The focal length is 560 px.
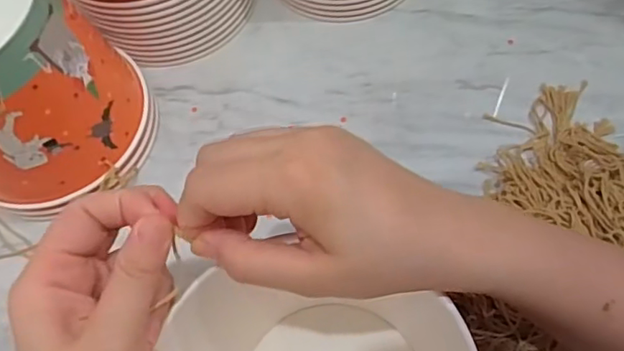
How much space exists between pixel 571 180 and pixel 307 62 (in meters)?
0.25

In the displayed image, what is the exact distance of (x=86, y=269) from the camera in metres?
0.27

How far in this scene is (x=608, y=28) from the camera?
490 mm

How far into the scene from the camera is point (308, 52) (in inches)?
20.16

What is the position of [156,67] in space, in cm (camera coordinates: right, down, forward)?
(-13.8, -9.7, 52.2)

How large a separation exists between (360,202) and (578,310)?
126 mm

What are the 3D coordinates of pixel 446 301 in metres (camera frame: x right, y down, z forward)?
(0.067, 0.062, 0.271)

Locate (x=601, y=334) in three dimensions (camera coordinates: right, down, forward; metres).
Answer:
(0.146, 0.080, 0.270)

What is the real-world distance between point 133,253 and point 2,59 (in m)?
0.17

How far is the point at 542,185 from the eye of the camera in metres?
0.41

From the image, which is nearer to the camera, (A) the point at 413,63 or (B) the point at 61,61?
(B) the point at 61,61

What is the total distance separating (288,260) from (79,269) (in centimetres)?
9.6

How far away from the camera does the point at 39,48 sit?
1.225 ft

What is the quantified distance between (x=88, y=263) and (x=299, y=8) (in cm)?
34.7

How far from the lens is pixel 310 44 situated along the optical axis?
0.52 metres

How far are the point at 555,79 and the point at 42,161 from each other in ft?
1.36

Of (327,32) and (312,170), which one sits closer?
(312,170)

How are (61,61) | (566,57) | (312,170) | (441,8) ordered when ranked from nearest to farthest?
(312,170)
(61,61)
(566,57)
(441,8)

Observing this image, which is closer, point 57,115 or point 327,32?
point 57,115

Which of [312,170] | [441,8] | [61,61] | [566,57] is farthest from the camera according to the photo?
[441,8]

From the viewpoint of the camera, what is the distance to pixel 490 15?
504 mm

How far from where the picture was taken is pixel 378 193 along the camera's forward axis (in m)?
0.24

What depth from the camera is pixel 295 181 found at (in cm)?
23.4
